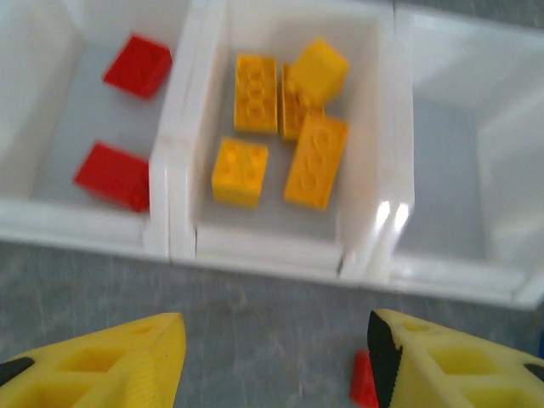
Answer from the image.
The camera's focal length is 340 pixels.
(1) Which direction, left or right, do you sweep the red lego at <363, 380> to get it closer to the gripper, as the camera sees it?
Solution: Left
(2) To bring the red lego at <363, 380> within the gripper's grasp, should the gripper travel toward the camera image's right side?
Solution: Yes
